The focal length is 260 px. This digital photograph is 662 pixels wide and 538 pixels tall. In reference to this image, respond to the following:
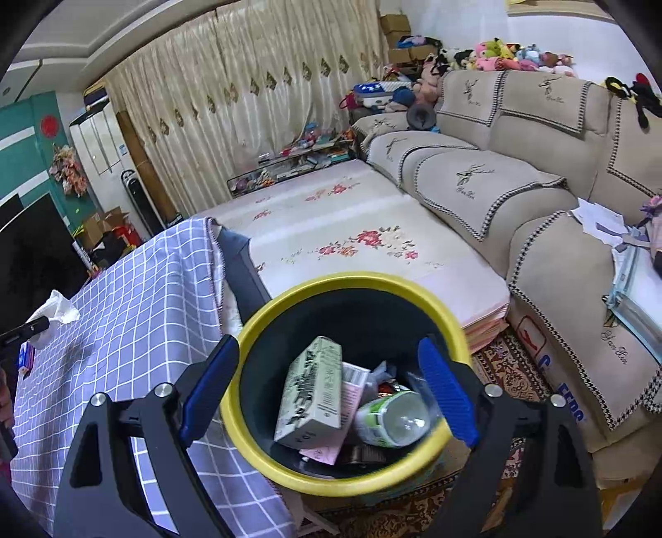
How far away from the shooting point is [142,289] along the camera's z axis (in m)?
0.311

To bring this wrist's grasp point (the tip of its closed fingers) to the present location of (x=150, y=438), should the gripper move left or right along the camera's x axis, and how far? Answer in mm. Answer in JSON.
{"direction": "left", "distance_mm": 50}

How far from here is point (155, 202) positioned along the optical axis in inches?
85.46

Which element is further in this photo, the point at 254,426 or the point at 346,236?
the point at 346,236

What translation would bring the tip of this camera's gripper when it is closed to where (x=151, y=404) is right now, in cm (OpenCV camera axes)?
(-5.7, 0.5, -7.2)

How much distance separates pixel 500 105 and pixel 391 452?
1726mm

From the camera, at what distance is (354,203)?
1550mm

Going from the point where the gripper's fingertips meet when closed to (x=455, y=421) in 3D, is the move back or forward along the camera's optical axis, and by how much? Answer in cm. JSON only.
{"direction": "back", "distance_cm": 6.1}

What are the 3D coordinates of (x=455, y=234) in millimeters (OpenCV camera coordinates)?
(591, -174, 1076)

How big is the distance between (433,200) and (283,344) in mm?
1075

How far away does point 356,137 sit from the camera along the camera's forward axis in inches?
83.82

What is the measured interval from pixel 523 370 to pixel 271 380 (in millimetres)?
920

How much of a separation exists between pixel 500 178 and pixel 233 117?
2543mm

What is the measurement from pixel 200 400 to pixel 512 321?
1.021 meters

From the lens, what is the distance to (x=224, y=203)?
7.741ft

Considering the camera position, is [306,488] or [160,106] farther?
[160,106]

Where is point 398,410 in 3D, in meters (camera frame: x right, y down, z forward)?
(0.065, 0.129, 0.205)

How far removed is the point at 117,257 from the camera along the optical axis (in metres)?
1.608

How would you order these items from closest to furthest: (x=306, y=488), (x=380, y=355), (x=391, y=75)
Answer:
(x=306, y=488), (x=380, y=355), (x=391, y=75)

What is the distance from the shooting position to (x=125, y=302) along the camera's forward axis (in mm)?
299

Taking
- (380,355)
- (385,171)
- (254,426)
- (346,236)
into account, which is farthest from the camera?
(385,171)

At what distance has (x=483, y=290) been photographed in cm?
79.8

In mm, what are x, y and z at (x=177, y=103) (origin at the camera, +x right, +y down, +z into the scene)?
(-1590, -1766, 1885)

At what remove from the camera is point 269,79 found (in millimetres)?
2025

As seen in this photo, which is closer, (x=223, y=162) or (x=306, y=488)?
(x=306, y=488)

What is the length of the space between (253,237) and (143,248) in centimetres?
119.9

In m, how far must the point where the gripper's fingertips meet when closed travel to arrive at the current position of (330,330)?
0.202
